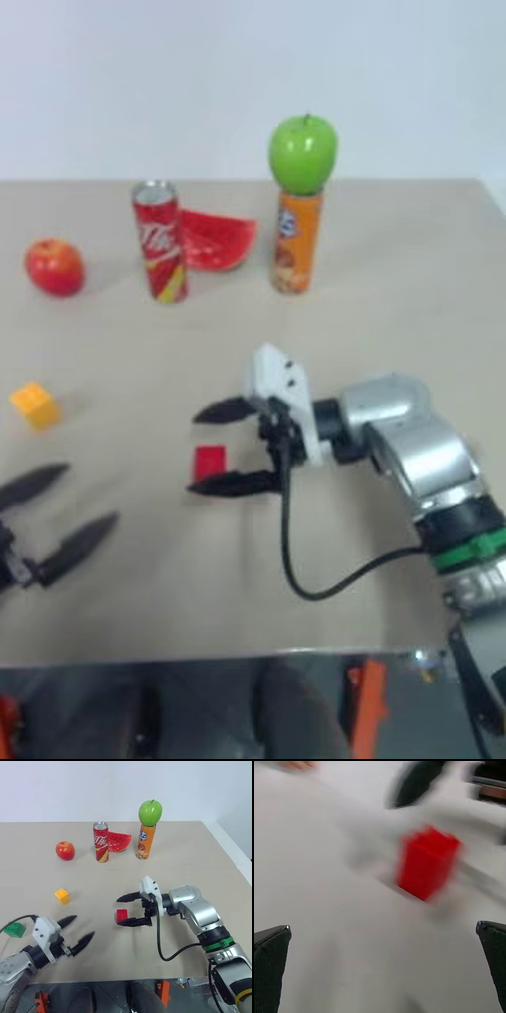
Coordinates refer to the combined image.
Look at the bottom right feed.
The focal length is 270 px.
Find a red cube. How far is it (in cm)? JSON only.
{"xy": [428, 862], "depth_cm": 17.9}
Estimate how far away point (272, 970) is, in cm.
8.3
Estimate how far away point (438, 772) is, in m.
0.196
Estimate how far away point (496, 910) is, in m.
0.201
